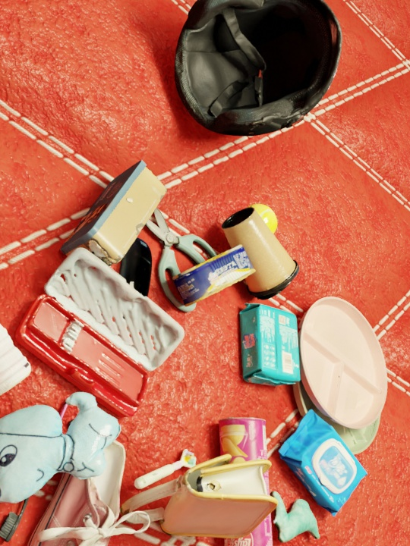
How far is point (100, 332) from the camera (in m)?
0.886
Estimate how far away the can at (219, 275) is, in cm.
104.8
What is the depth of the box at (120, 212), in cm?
97.6
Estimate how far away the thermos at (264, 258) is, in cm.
112.9
